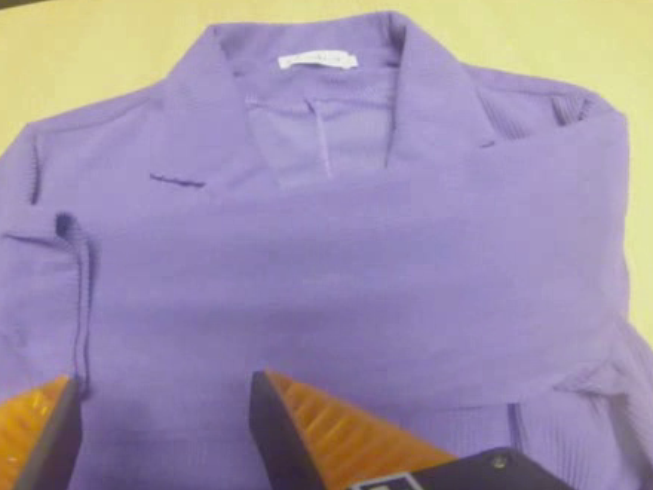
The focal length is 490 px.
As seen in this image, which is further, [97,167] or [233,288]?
[97,167]

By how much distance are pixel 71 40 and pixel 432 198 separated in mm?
344

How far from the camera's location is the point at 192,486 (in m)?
0.178

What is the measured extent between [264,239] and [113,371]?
0.338 ft

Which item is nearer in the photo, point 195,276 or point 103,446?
point 103,446

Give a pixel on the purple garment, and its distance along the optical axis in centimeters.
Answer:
[358, 262], 23.2 centimeters

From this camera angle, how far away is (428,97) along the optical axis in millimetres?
284

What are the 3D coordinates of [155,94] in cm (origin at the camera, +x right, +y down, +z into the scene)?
(-11.1, -11.4, 28.8)

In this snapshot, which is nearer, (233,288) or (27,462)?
(27,462)

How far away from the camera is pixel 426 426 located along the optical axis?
0.658 ft

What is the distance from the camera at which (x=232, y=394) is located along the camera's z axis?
200 mm

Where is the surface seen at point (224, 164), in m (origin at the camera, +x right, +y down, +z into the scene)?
(-0.056, -0.051, 0.259)

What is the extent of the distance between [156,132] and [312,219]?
12.2 centimetres

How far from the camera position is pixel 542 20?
1.245 feet

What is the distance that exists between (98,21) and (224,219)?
292 mm

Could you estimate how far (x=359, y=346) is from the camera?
0.213 metres

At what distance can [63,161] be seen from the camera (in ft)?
0.867

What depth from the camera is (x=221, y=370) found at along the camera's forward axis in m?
0.205
